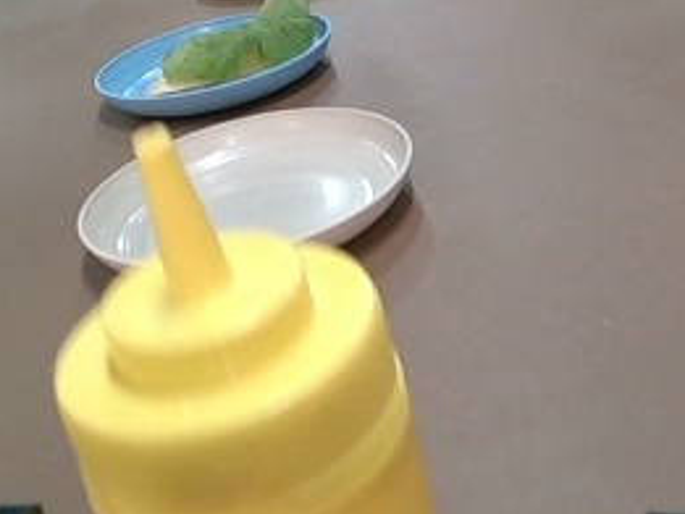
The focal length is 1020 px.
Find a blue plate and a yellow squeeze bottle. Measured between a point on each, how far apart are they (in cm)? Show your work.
Blue plate: pixel (127, 82), depth: about 83.1 cm
Yellow squeeze bottle: pixel (232, 386), depth: about 16.3 cm
Difference in the image plane: about 23.5 cm
Depth difference = 83.1 - 16.3 = 66.8 cm
Distance = sqrt(difference in the image plane^2 + depth difference^2) = sqrt(23.5^2 + 66.8^2) = 70.8 cm
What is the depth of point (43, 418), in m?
0.452
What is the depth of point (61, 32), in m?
1.102
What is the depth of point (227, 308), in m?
0.169
